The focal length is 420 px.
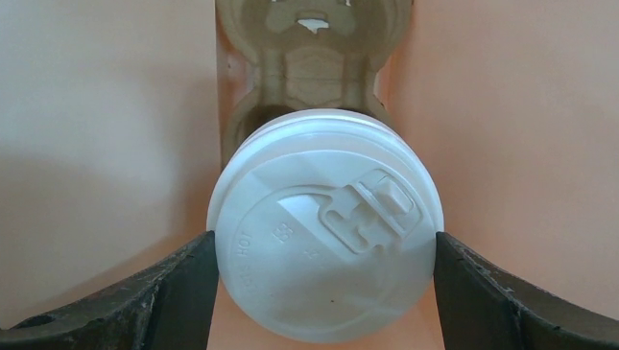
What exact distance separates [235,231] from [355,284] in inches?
1.80

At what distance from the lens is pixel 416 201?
13.4 centimetres

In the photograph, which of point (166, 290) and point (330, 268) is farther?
point (330, 268)

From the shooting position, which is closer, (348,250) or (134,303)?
(134,303)

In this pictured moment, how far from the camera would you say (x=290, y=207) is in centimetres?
13.8

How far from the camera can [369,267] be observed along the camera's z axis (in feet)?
0.47

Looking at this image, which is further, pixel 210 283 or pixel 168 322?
pixel 210 283

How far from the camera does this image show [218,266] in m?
0.14

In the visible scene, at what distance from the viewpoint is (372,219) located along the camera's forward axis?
0.14 meters

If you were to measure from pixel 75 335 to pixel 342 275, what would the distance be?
0.09 meters

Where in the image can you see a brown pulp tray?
[316,38]

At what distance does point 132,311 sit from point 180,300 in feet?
0.08

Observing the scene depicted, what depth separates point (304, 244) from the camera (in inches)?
5.58

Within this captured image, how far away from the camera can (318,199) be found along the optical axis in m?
0.14

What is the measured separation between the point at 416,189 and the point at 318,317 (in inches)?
2.33

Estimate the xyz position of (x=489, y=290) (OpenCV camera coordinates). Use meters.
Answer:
(0.041, 0.026, 0.091)

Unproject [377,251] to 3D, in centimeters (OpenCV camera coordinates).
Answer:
(2.4, 2.6, 14.1)

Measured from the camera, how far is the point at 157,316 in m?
0.09
